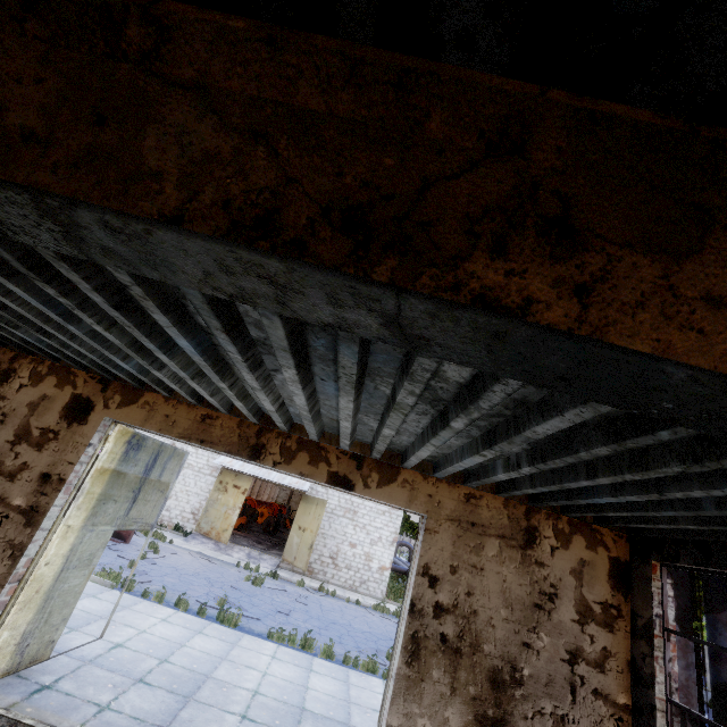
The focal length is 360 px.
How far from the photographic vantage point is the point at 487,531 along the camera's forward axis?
225 inches

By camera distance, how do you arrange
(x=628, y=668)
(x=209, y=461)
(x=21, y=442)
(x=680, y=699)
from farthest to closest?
(x=209, y=461) > (x=680, y=699) > (x=21, y=442) > (x=628, y=668)

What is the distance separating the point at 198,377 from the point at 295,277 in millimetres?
4358

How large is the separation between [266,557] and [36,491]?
18.6m

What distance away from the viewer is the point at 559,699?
4941mm

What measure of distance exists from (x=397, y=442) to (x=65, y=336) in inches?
176

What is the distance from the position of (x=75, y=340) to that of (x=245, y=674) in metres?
7.94

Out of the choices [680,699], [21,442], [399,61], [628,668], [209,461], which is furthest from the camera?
[209,461]

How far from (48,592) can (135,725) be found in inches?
95.6

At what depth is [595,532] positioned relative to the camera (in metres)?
5.80

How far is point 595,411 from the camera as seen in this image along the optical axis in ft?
7.40

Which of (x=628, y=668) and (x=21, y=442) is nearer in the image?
(x=628, y=668)

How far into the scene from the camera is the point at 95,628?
312 inches

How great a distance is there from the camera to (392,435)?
14.0ft

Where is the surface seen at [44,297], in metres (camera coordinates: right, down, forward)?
(-3.06, -0.64, 3.49)

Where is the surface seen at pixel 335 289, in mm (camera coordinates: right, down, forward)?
(-62, -167, 815)

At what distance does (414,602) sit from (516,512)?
82.9 inches

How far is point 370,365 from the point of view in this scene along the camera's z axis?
3010mm

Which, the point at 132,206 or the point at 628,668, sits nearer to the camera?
the point at 132,206

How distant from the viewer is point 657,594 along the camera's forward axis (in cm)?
511

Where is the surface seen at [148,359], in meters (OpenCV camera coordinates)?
(-2.63, -0.05, 4.45)

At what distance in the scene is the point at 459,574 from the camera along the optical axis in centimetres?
546
